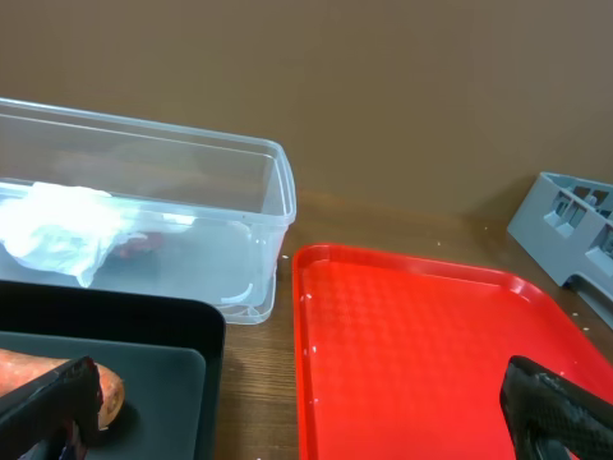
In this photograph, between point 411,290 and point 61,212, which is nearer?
point 61,212

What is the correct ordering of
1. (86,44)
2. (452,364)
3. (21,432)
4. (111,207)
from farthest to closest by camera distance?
(86,44)
(452,364)
(111,207)
(21,432)

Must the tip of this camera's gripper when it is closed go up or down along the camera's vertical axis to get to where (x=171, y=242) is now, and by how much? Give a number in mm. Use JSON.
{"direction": "up", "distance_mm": 25}

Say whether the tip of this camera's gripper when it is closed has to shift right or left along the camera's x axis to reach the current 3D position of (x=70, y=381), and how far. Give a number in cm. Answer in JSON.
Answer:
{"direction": "left", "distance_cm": 4.6}

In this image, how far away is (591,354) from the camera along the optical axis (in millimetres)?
401

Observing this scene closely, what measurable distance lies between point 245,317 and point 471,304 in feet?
0.829

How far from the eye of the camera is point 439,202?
65.7 cm

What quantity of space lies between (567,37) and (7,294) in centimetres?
68.3

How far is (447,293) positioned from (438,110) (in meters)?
0.270

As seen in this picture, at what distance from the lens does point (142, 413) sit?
264 mm

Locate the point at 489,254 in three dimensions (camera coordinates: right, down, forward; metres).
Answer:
(0.253, 0.035, 0.572)

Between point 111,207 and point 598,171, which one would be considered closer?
point 111,207

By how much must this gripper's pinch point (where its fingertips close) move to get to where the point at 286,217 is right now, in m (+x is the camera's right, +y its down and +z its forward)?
(-0.014, -0.043, 0.218)

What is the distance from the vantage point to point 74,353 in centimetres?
29.1

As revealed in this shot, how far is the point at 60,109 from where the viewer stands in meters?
0.422

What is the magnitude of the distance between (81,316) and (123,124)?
22.4 cm

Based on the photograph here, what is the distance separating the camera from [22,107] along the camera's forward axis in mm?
412

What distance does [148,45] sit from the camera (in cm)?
51.7

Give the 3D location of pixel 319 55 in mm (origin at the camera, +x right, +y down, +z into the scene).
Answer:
(17, -226, 536)

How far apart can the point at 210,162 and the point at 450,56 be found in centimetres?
34.7

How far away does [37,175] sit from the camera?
450mm

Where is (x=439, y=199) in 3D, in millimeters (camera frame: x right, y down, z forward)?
(210, -47, 654)

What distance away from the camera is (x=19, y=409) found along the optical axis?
0.225 ft

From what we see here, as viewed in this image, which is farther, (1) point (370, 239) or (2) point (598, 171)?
(2) point (598, 171)

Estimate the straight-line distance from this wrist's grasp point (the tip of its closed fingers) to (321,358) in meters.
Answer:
0.253

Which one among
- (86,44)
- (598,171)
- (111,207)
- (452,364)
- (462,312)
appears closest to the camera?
(111,207)

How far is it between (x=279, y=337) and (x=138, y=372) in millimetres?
114
